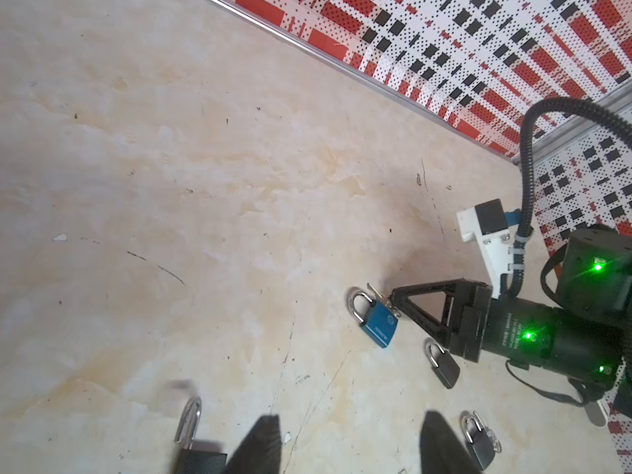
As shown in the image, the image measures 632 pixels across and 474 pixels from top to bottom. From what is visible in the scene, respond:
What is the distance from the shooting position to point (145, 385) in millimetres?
249

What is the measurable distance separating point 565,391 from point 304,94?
0.595 metres

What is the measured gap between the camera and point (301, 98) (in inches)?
17.74

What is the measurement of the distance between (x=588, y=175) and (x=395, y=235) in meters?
0.553

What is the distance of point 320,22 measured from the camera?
20.78 inches

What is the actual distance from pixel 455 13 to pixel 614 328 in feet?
1.564

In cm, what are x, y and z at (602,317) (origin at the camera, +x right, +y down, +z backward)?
(23.2, 6.1, -24.4)

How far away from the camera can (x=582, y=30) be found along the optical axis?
0.525 m

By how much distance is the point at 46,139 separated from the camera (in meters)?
0.283

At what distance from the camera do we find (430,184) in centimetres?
53.0

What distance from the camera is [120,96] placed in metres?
0.327

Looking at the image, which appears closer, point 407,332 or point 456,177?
point 407,332

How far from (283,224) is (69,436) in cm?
22.2

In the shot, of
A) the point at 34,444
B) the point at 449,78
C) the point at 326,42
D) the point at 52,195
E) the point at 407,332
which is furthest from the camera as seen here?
the point at 449,78

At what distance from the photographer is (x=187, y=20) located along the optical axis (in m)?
0.405

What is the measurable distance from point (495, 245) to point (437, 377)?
0.547 feet

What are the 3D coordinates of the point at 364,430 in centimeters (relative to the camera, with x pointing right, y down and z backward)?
(4.8, 17.3, -31.1)

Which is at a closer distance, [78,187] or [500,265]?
[78,187]

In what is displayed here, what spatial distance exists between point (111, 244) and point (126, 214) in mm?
27

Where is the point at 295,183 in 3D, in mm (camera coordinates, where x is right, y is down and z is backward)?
(-20, -58, -390)

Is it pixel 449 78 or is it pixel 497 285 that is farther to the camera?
pixel 449 78

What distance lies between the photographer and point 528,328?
0.282 metres

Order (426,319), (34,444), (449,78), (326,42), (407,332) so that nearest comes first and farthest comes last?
(34,444) < (426,319) < (407,332) < (326,42) < (449,78)
